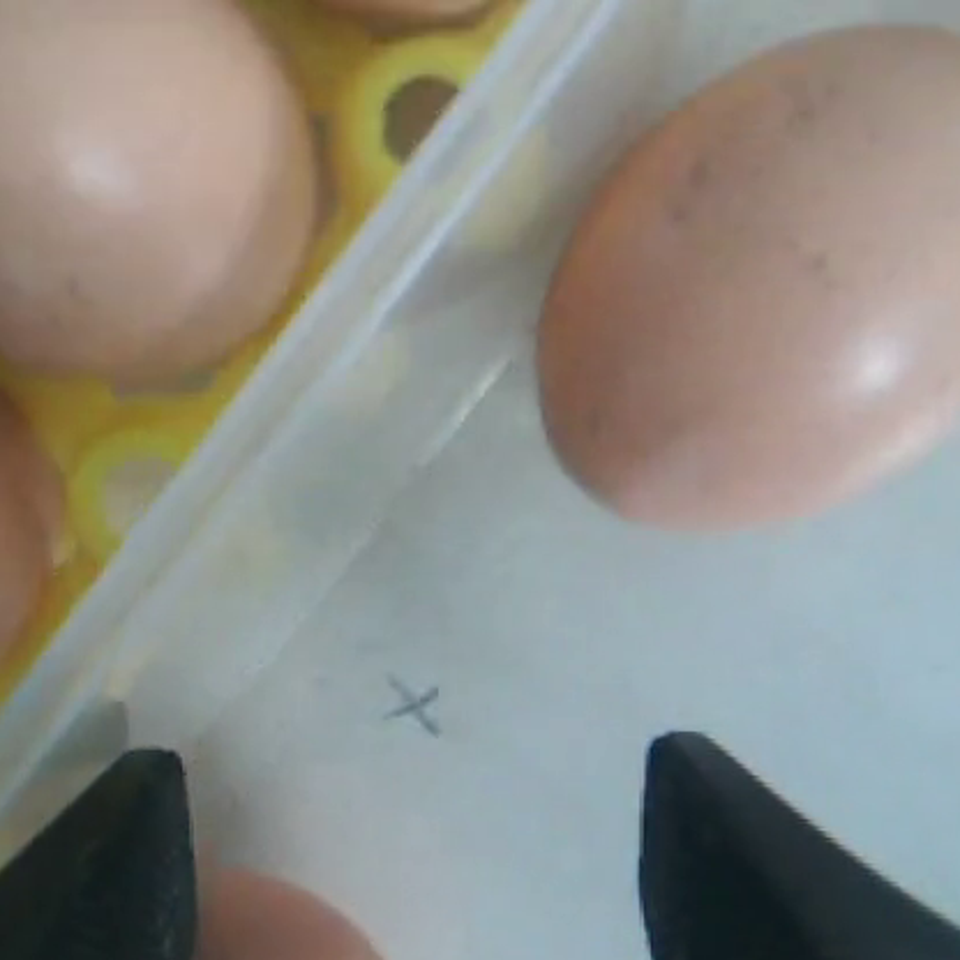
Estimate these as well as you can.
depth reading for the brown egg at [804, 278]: 0.105 m
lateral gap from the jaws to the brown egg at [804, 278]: right 0.036 m
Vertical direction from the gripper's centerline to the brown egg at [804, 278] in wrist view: up
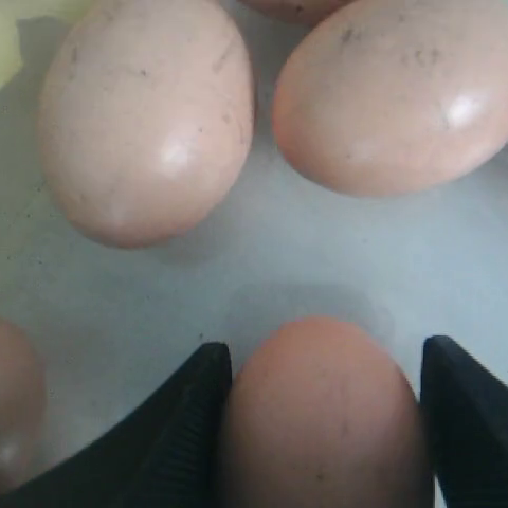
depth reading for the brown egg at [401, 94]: 0.095 m
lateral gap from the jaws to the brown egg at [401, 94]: right 0.013 m
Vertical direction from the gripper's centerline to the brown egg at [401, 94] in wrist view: up
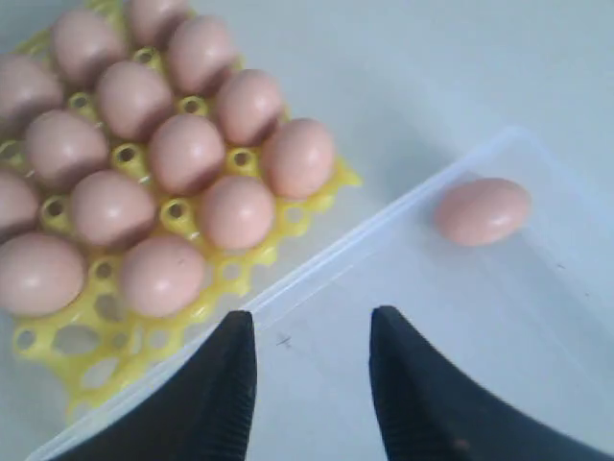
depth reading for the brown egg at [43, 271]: 0.243 m
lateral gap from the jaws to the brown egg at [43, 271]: left 0.134 m
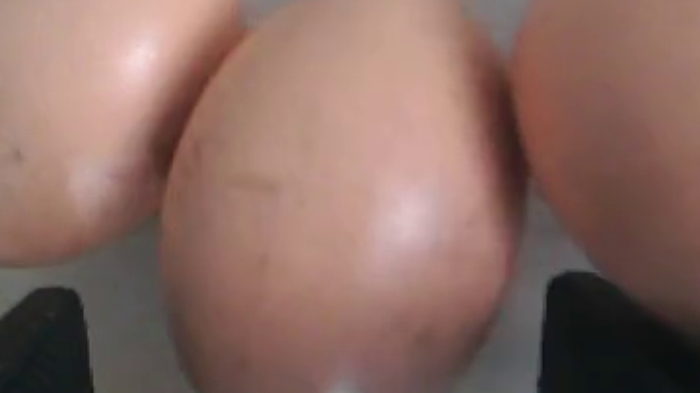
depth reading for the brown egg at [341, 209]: 0.097 m
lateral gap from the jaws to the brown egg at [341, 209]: right 0.002 m
